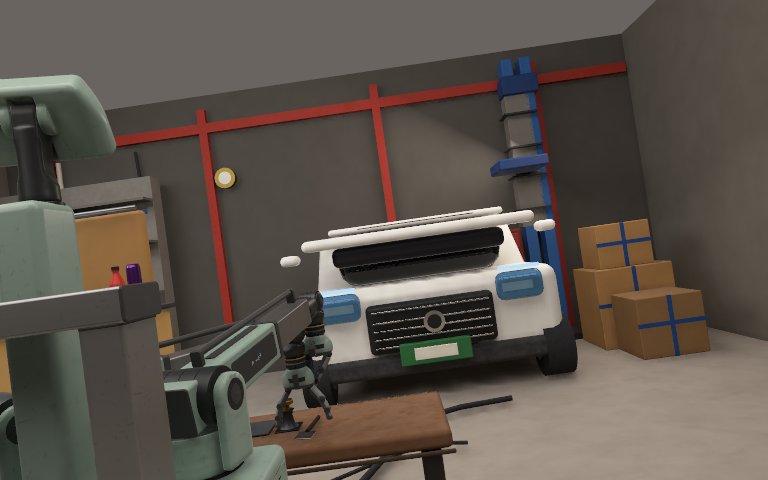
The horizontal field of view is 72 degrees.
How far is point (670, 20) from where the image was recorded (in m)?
5.61

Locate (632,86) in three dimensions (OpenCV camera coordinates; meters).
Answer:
(3.093, -1.911, 6.622)

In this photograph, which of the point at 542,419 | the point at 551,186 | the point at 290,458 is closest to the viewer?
the point at 290,458

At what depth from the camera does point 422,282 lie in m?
4.65

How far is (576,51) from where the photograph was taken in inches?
264.47

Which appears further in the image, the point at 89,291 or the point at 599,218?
the point at 599,218

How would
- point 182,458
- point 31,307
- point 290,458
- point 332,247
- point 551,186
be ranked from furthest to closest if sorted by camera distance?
point 551,186
point 332,247
point 290,458
point 182,458
point 31,307

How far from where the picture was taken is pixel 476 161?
22.012 feet

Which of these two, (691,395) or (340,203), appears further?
(340,203)

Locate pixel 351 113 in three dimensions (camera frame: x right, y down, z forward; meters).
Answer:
(-0.413, -1.606, 6.752)

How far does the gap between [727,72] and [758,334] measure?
242.4 cm

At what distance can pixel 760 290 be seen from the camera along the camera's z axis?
4.81 meters

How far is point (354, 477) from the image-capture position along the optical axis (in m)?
3.13

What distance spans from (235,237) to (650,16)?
18.134 ft

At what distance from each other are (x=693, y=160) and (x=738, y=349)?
199.7 centimetres

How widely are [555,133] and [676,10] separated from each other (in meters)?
1.81

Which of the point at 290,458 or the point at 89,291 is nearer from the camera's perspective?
the point at 89,291

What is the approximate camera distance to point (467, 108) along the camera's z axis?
6727mm

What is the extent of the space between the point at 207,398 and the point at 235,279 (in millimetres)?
6053

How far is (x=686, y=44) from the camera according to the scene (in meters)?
5.39

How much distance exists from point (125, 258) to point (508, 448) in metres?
2.44

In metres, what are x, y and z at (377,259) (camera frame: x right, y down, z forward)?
(-0.059, 0.176, 4.812)

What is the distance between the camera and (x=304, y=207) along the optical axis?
6.74 metres
